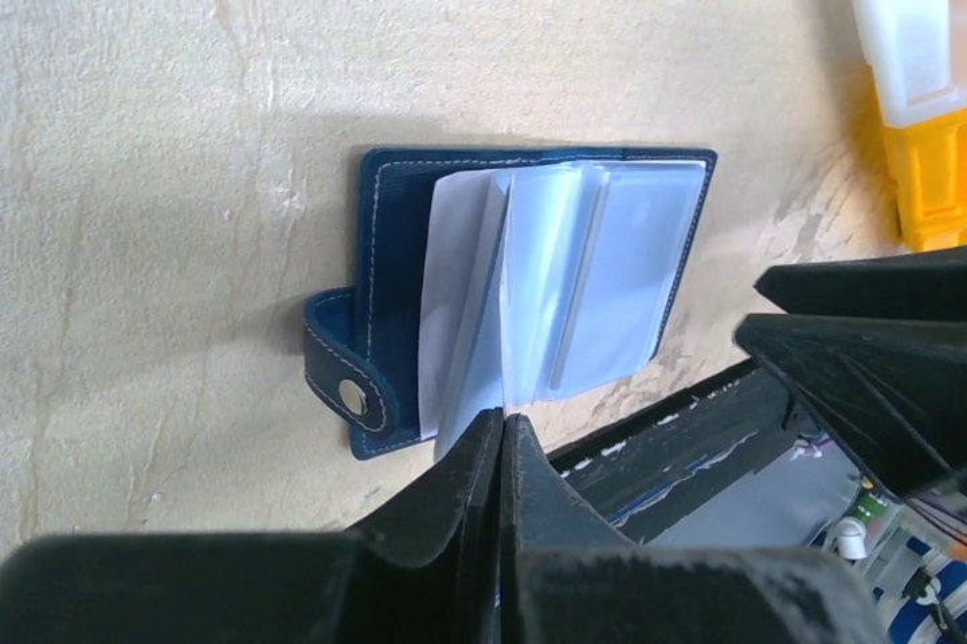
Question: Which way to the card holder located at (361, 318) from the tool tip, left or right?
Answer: left

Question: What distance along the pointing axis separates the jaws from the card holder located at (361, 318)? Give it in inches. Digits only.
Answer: 1.2

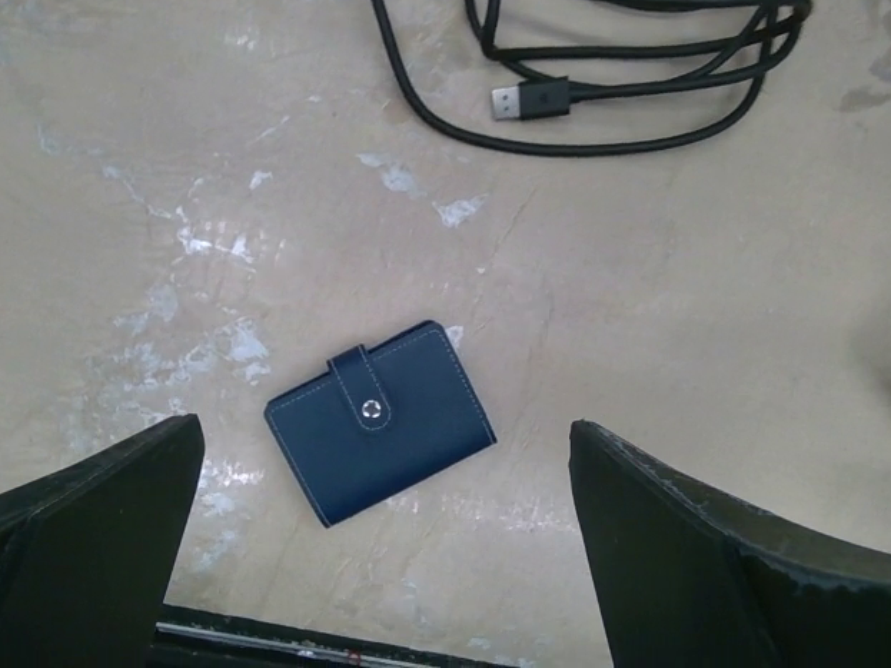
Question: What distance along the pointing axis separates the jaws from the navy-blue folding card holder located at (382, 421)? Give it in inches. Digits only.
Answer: 3.8

